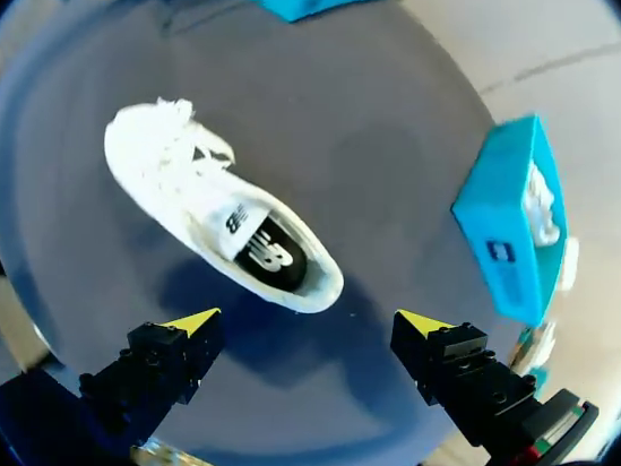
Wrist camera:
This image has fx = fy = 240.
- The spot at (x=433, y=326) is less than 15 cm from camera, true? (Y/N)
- Y
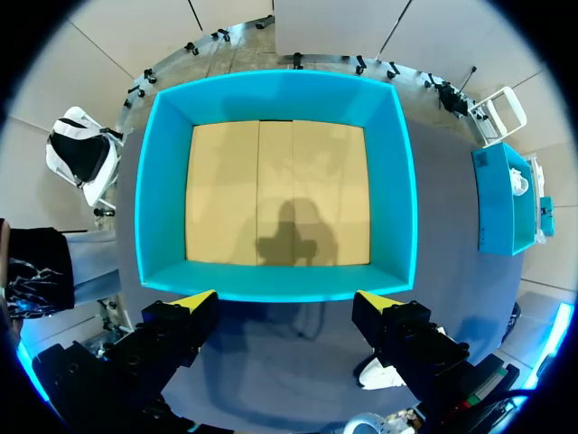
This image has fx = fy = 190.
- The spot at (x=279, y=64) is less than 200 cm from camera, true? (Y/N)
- Y
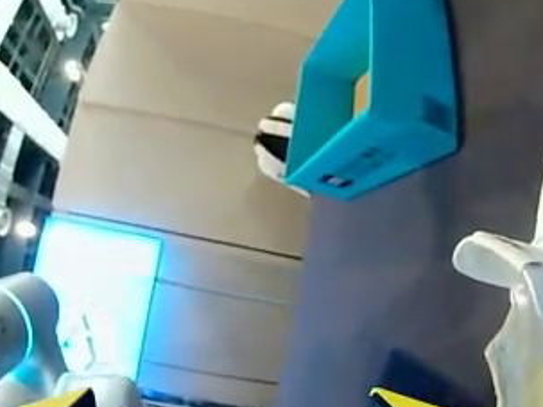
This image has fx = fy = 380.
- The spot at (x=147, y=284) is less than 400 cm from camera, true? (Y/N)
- Y
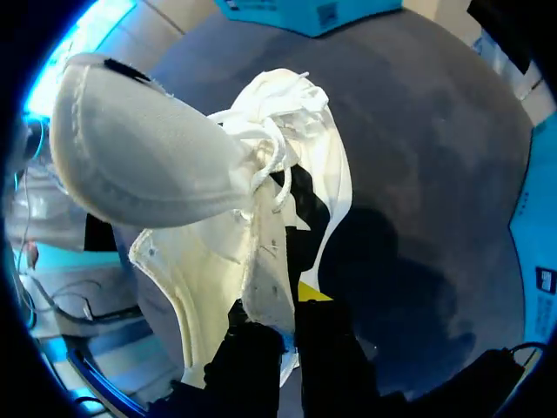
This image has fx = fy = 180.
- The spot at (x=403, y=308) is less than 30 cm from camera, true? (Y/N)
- Y
